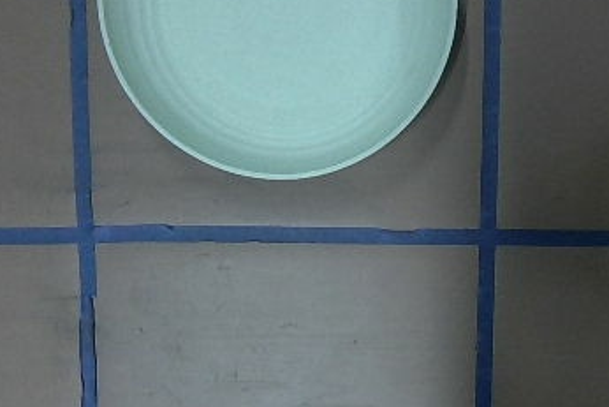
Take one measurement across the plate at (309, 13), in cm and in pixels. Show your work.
True size ≈ 20.1 cm
Opposite edges: (99, 13), (456, 13)
Size in the image = 456 − 99 = 357 px
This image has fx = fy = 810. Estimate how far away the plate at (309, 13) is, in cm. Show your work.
Distance from the camera = focal length × true size / size in the image = 810 × 20.1 / 357 = 45.6 cm
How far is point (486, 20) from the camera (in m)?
0.478
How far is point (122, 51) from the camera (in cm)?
46.2
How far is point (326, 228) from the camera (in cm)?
49.1
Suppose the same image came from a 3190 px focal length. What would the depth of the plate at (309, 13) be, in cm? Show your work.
Distance from the camera = focal length × true size / size in the image = 3190 × 20.1 / 357 = 179.6 cm
